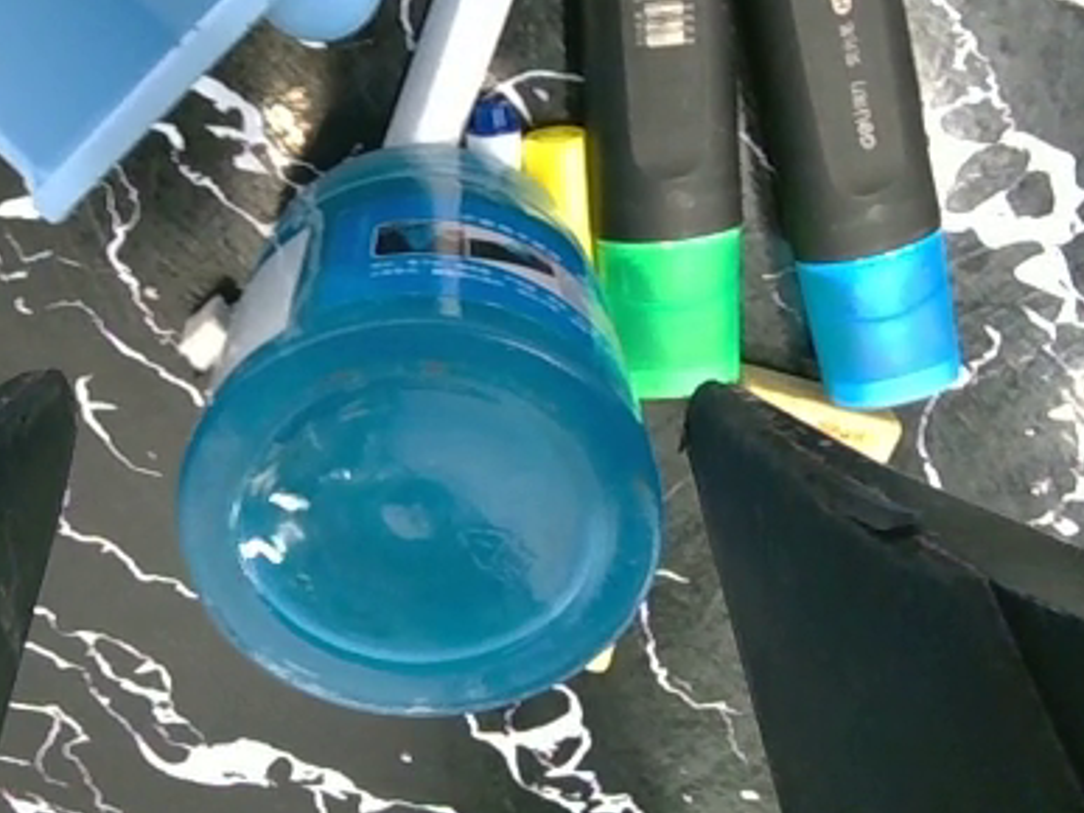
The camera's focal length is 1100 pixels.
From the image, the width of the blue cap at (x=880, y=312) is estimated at 2.6 cm.
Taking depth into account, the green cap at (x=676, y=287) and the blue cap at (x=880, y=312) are 3.8 cm apart.
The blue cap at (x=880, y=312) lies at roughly 20.1 cm from the camera.
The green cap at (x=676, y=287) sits 20.1 cm from the camera.
